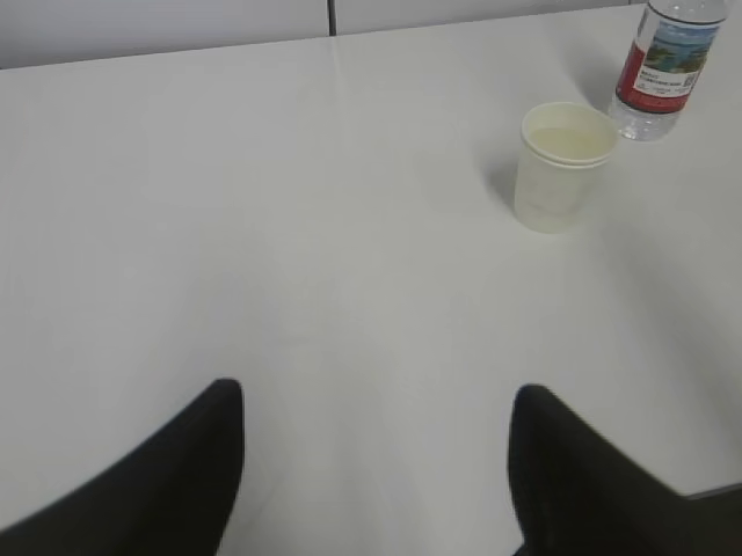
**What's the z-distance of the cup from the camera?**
17.0 in.

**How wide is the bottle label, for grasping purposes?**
2.3 in.

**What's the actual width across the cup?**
2.4 in.

